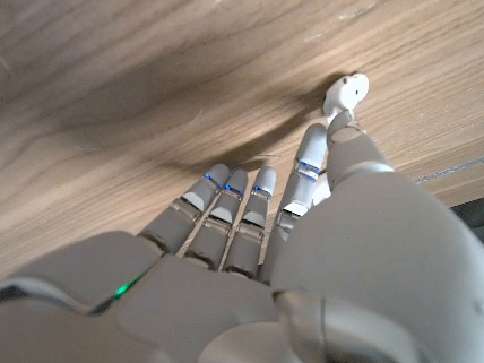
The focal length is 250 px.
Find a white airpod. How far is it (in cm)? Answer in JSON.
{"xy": [344, 93], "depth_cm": 13.2}
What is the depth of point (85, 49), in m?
0.099
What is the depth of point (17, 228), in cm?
20.0
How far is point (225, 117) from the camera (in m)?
0.144
